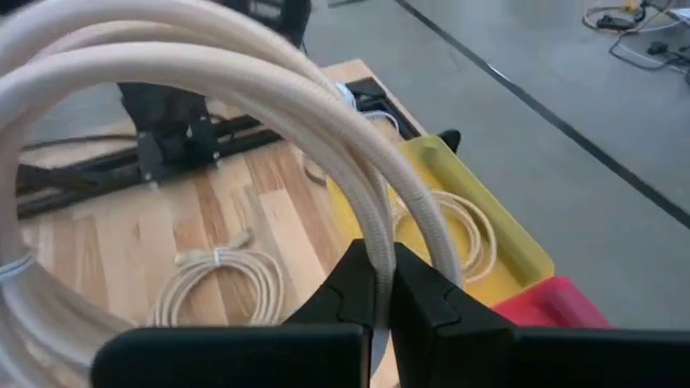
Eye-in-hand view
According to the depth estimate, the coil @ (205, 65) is 0.07 m from the camera.
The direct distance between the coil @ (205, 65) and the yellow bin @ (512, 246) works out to 0.44 m.
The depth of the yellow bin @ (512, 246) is 0.44 m.
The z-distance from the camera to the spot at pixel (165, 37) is 0.08 m.
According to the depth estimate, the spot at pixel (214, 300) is 0.44 m from the camera.
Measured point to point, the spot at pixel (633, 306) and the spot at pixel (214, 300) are 1.52 m apart.
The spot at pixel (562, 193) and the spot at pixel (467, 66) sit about 1.09 m from each other.
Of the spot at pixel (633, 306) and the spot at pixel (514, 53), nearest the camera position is the spot at pixel (633, 306).
